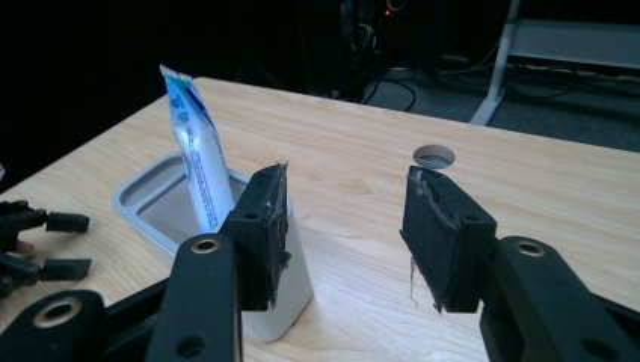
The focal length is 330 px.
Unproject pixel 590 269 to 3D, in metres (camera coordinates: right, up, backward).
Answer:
(0.229, -0.075, -0.275)

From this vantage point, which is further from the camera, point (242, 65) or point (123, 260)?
point (242, 65)

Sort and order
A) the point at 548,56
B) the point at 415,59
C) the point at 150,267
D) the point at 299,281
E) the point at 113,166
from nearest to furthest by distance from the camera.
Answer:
the point at 299,281 → the point at 150,267 → the point at 113,166 → the point at 548,56 → the point at 415,59

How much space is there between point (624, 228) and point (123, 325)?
394 mm

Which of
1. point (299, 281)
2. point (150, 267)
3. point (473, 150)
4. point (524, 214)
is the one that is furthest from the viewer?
point (473, 150)

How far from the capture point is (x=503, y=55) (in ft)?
4.406

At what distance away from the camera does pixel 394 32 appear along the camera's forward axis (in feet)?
5.889

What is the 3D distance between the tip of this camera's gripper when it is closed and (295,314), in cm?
19.4

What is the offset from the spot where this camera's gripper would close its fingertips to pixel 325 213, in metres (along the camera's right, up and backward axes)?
(-0.002, -0.030, -0.251)

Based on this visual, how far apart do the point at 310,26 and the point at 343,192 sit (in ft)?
4.275

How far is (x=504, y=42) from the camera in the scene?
1.318 meters

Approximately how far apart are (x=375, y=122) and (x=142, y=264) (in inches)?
13.59

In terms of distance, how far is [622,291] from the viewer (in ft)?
0.848

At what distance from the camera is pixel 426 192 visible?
0.090m

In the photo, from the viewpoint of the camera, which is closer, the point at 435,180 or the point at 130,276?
the point at 435,180

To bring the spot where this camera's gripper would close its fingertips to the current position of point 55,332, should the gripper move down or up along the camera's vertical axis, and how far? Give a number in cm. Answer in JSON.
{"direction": "down", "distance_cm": 1.7}

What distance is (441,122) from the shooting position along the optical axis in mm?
453

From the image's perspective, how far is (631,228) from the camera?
29.7 centimetres

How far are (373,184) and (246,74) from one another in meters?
1.258

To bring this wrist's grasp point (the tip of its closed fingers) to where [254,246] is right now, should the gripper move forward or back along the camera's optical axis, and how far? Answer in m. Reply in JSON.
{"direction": "back", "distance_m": 0.038}

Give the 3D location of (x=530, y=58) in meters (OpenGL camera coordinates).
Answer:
(1.075, 0.626, -1.658)

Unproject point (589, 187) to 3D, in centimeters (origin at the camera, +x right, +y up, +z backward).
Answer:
(27.9, -0.7, -33.6)

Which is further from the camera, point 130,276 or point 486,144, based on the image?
point 486,144

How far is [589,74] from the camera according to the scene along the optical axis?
1.565 meters

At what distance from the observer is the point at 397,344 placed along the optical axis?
0.836 ft

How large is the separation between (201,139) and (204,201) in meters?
0.045

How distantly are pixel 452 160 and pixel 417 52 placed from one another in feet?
4.615
